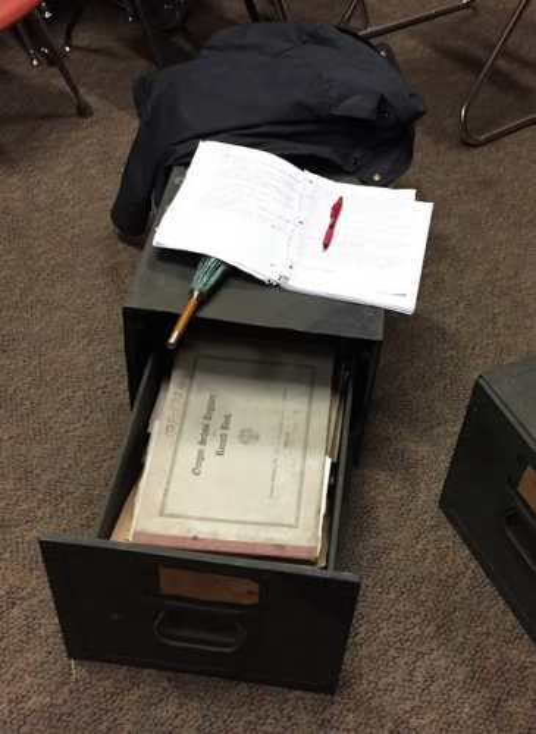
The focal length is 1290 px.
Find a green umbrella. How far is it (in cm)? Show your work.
Location: (198, 292)
Edges: (168, 348), (216, 257)
Span in pixels = sqrt((216 - 168)^2 + (348 - 257)^2) = 103 px
Actual span: about 15.7 cm
Distance from the camera = focal length * actual span / span in pixels = 1290 * 15.7 / 103 = 196.6 cm
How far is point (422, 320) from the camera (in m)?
2.459
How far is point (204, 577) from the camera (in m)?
1.748
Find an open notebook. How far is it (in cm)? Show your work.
Location: (295, 226)
Edges: (178, 194), (422, 262)
Span in pixels = sqrt((422 - 178)^2 + (262 - 194)^2) = 253 px
Actual span: about 40.4 cm
Distance from the camera = focal length * actual span / span in pixels = 1290 * 40.4 / 253 = 206.0 cm
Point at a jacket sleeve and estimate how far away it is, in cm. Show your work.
Location: (138, 171)
Edges: (131, 235), (146, 80)
Span in pixels = sqrt((146 - 131)^2 + (235 - 80)^2) = 156 px
Actual span: about 28.3 cm
Distance from the camera = focal length * actual span / span in pixels = 1290 * 28.3 / 156 = 234.0 cm
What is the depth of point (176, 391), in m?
2.044
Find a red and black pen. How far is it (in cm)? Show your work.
Location: (332, 222)
Edges: (325, 251), (339, 197)
Span in pixels = sqrt((339 - 325)^2 + (251 - 197)^2) = 56 px
Actual span: about 9.2 cm
Distance from the camera = focal length * actual span / span in pixels = 1290 * 9.2 / 56 = 211.9 cm
